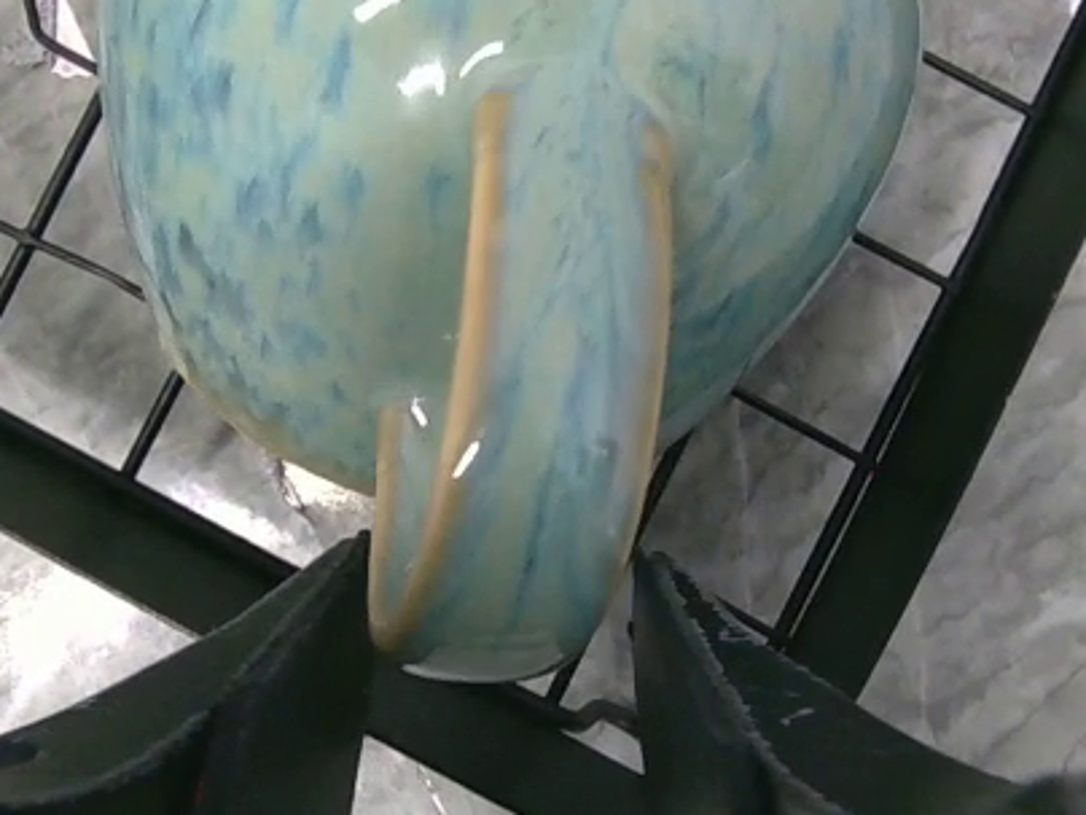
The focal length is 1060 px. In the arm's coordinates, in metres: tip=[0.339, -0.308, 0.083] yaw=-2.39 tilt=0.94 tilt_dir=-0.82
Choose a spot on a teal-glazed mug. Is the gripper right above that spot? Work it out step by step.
Teal-glazed mug: pixel (509, 95)
Spot straight below the gripper: (502, 570)
Gap right in the picture ≈ 0.003 m
Gap up in the picture ≈ 0.045 m
Picture right, in the arm's axes = (cos(yaw), sin(yaw)) = (cos(-2.39), sin(-2.39)) = (-0.731, -0.683)
Picture up, in the arm's axes = (-sin(yaw), cos(yaw)) = (0.683, -0.731)
Move = gap right × picture right + gap up × picture up = 0.003 × (-0.731, -0.683) + 0.045 × (0.683, -0.731) = (0.029, -0.035) m
Goal = tip + move = (0.339, -0.308) + (0.029, -0.035) = (0.368, -0.343) m
Length of the move = √(0.029² + (-0.035)²) = 0.045 m
Lined up (within 0.02 m)? 0.045 ≥ 0.02, so no
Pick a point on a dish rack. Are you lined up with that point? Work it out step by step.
Dish rack: pixel (504, 741)
Spot straight below the gripper: (502, 570)
Gap right in the picture ≈ 0.000 m
Gap up in the picture ≈ -0.028 m
Picture right, in the arm's axes = (cos(yaw), sin(yaw)) = (cos(-2.39), sin(-2.39)) = (-0.731, -0.683)
Picture up, in the arm's axes = (-sin(yaw), cos(yaw)) = (0.683, -0.731)
Move = gap right × picture right + gap up × picture up = 0.000 × (-0.731, -0.683) + (-0.028) × (0.683, -0.731) = (-0.019, 0.020) m
Goal = tip + move = (0.339, -0.308) + (-0.019, 0.020) = (0.320, -0.288) m
Length of the move = √((-0.019)² + 0.020²) = 0.028 m
Lined up (within 0.02 m)? 0.028 ≥ 0.02, so no
